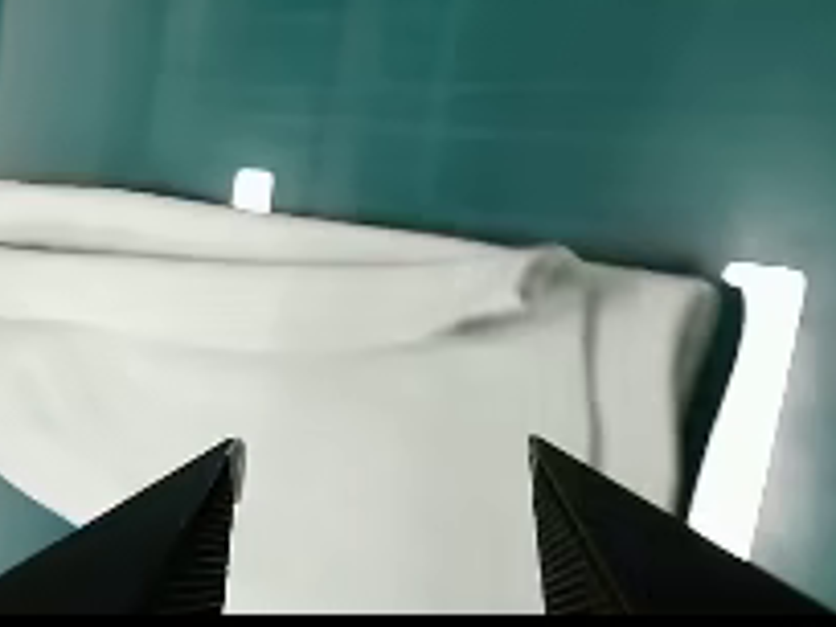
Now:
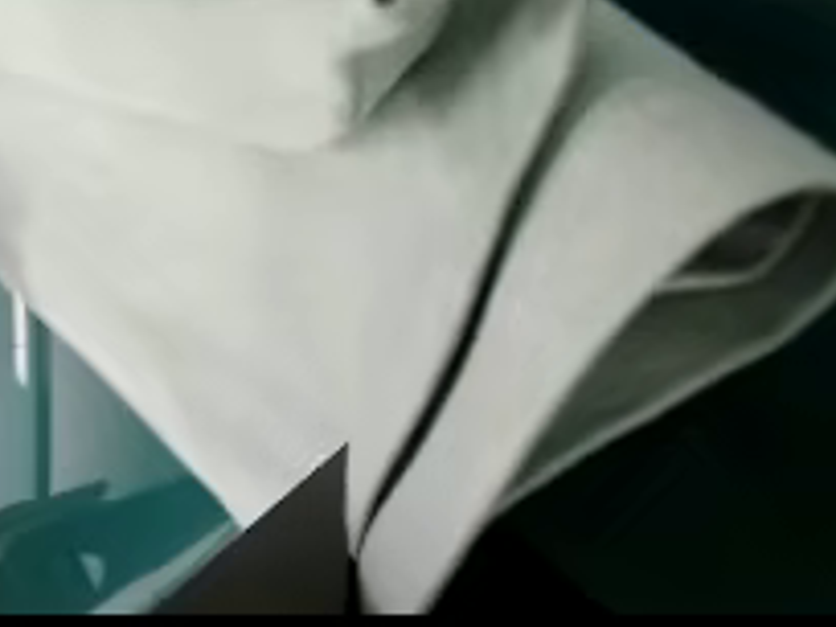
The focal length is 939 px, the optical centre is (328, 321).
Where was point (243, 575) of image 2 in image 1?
on the gripper
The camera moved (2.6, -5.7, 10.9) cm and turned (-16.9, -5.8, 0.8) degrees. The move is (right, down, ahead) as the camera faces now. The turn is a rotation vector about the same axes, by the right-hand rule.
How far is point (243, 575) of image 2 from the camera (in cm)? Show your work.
In image 1: it moves with the camera, so can't triangulate
Depth ≈ 11.3 cm
